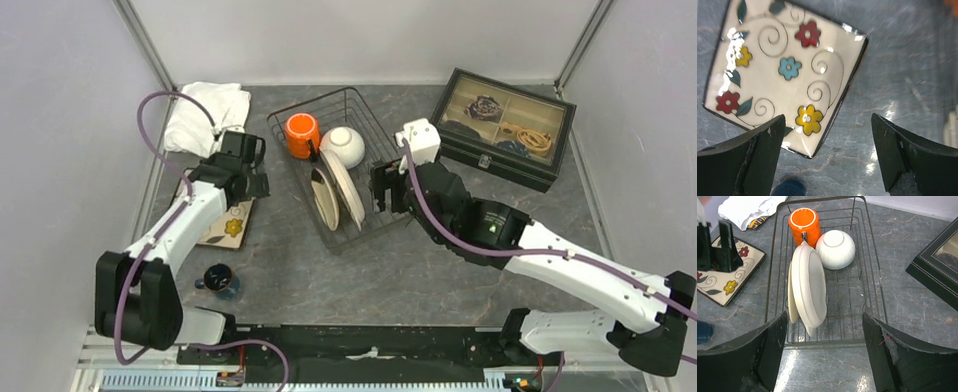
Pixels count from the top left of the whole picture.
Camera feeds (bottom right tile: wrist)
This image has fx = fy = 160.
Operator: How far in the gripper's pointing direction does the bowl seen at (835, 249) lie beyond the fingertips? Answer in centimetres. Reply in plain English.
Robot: Looking down the gripper's axis, the fingertips are behind the bowl seen at (835, 249) by 27.9 cm.
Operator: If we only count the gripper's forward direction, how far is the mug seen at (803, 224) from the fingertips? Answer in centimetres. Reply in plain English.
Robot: Looking down the gripper's axis, the fingertips are behind the mug seen at (803, 224) by 33.7 cm.
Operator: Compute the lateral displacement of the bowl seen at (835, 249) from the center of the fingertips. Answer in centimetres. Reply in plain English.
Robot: The lateral move that lines the hand up with the bowl seen at (835, 249) is 2.8 cm to the right.
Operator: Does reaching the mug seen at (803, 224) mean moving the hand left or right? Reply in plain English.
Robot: With the gripper as reference, the mug seen at (803, 224) sits to the left.
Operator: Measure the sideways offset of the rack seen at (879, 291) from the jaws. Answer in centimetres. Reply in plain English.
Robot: The sideways correction needed to align the end effector with the rack seen at (879, 291) is 15.2 cm to the right.
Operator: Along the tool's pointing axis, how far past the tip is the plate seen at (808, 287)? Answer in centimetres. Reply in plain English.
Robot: Moving straight along its axis, the tool tip reaches the level of the plate seen at (808, 287) after 11.5 cm.
